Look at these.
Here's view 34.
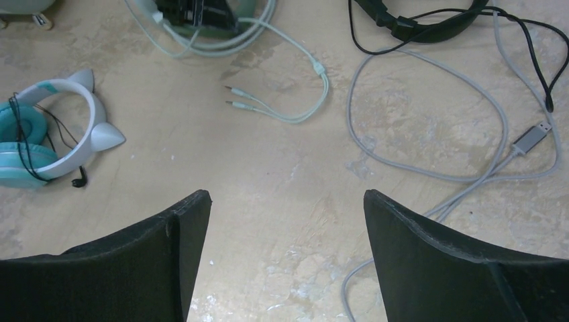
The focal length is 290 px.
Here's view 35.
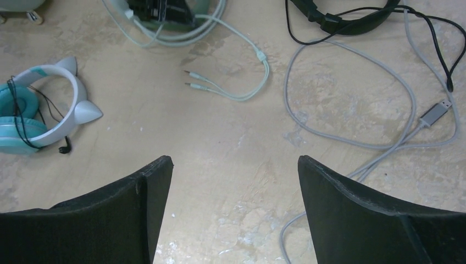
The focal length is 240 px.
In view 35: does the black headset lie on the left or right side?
Right.

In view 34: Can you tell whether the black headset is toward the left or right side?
Right.

